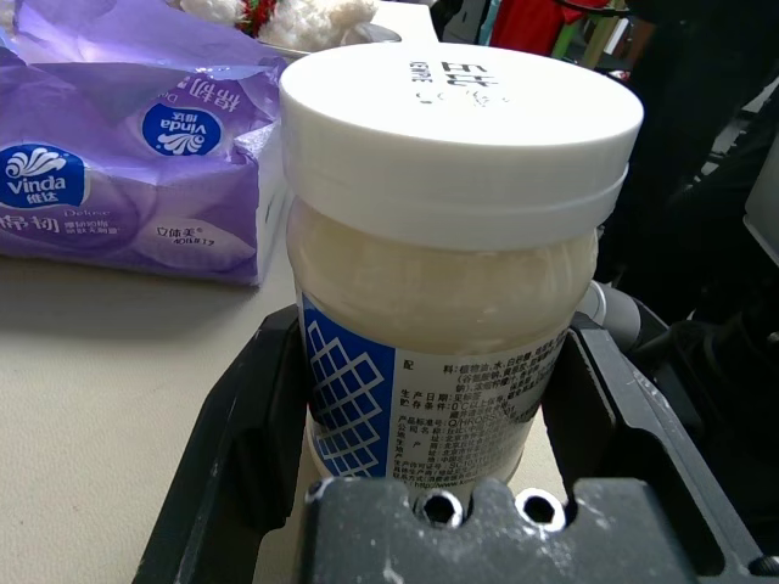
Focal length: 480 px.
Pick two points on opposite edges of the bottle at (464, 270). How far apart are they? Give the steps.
Actual span ≈ 4.6 cm
Edges: (287, 239), (585, 291)
Span in the image = √((585 − 287)² + (291 − 239)²) = 303 px
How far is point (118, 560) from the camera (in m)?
0.103
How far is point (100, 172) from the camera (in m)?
0.145
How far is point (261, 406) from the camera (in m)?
0.072
